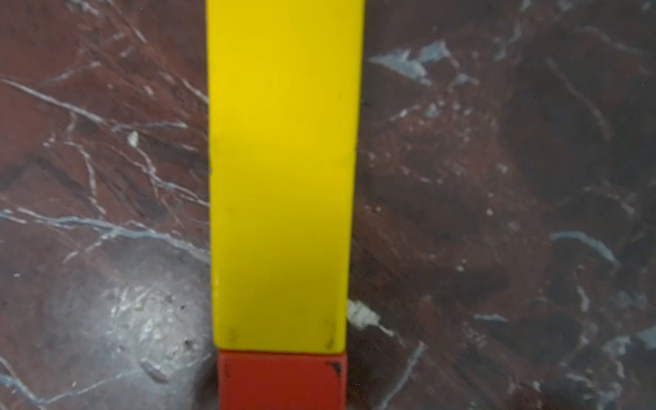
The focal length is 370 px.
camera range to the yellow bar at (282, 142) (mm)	74
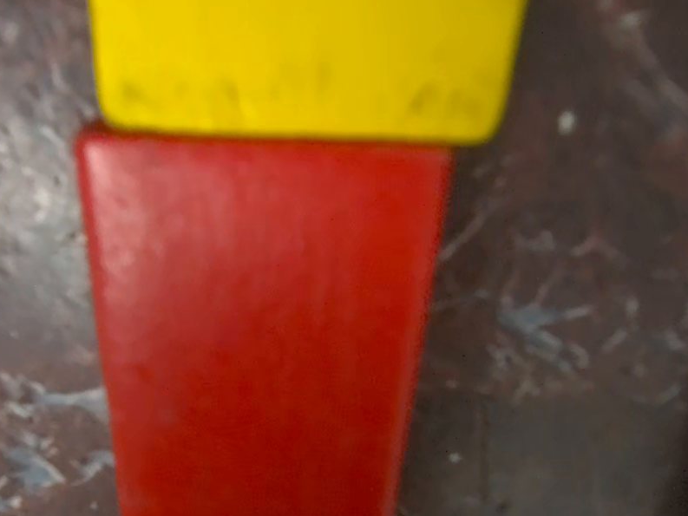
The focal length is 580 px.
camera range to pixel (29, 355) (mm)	67
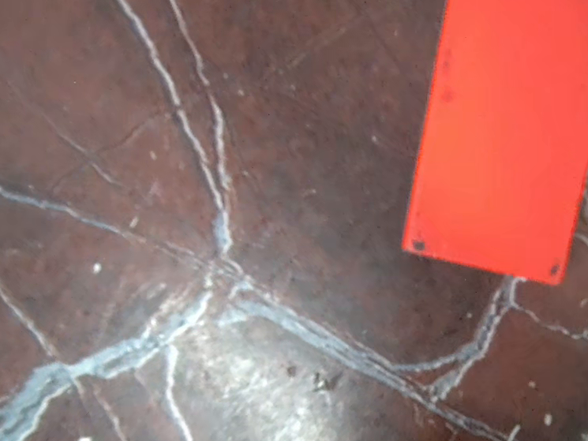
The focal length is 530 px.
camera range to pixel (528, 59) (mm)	86
